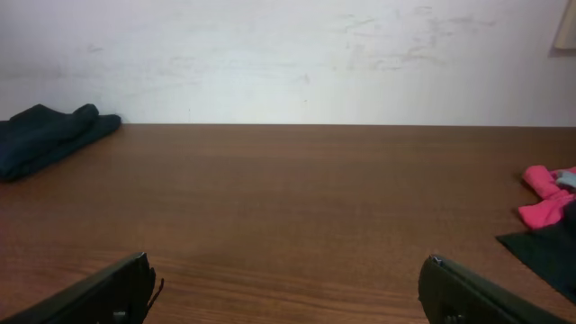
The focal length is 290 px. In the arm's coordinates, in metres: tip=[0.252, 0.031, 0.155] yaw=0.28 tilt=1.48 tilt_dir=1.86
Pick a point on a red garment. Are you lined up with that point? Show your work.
Red garment: at (546, 195)
Where the gripper would land if it went straight down: below the image
Error right in the image ≈ 0.311 m
Error up in the image ≈ 0.228 m
Image right, in the arm's axes = (cos(yaw), sin(yaw)) = (cos(0.28), sin(0.28)) = (0.961, 0.276)
Image up, in the arm's axes = (-sin(yaw), cos(yaw)) = (-0.276, 0.961)
Move = error right × image right + error up × image up = 0.311 × (0.961, 0.276) + 0.228 × (-0.276, 0.961) = (0.236, 0.305) m
Goal = tip + move = (0.252, 0.031) + (0.236, 0.305) = (0.488, 0.336) m
Length of the move = √(0.236² + 0.305²) = 0.386 m
Lined up (within 0.02 m)? 0.386 ≥ 0.02, so no
